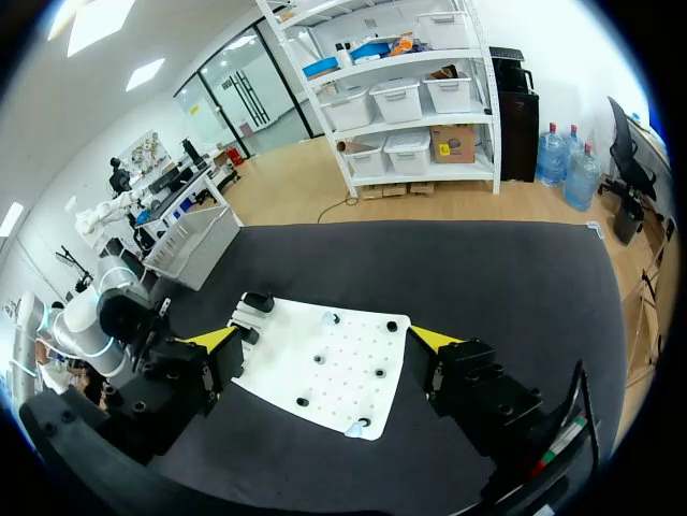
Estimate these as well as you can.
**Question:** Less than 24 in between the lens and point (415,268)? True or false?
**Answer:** True.

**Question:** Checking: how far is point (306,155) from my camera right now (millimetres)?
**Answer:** 3007

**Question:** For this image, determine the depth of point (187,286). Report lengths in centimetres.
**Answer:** 52.2

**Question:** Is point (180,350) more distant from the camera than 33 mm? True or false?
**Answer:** True.

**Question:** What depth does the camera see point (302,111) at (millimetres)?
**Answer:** 3172

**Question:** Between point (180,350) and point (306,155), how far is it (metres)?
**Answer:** 3.265

